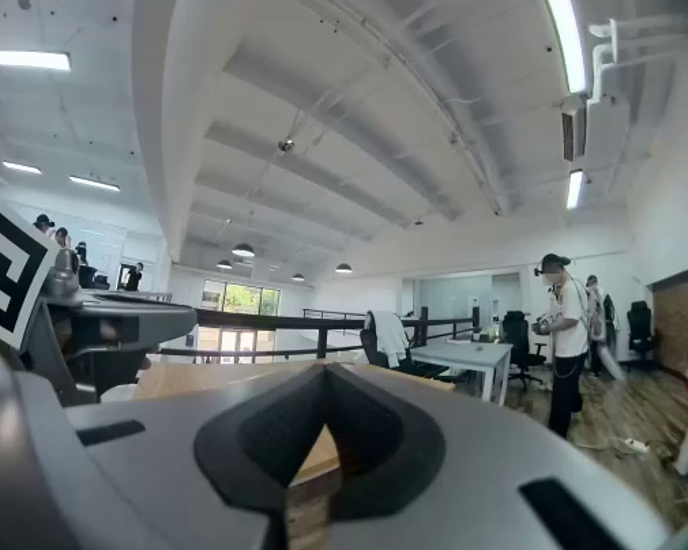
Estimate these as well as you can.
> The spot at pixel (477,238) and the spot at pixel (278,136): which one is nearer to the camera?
spot at pixel (278,136)
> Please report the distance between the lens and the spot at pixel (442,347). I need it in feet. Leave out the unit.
6.2
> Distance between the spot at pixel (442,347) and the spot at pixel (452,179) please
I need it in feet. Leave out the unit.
9.7
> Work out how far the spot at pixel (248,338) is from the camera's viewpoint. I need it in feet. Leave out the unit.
20.2
